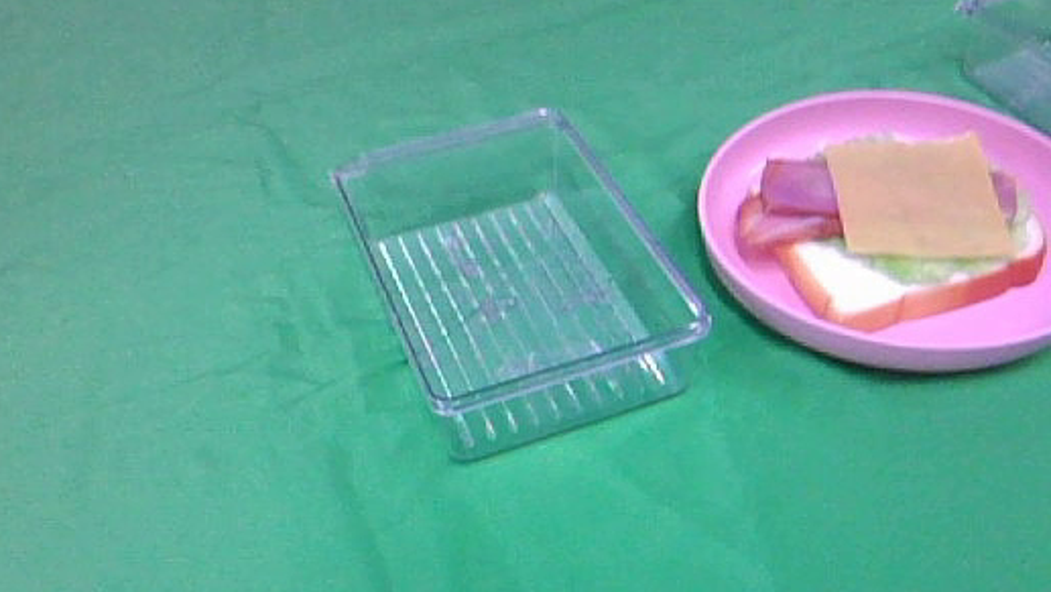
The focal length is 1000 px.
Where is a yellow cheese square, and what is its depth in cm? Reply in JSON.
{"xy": [911, 198], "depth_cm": 52.3}
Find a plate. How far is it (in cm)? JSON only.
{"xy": [1007, 328], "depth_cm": 49.9}
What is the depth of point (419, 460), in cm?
46.7
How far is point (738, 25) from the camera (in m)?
0.704
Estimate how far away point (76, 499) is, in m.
0.461
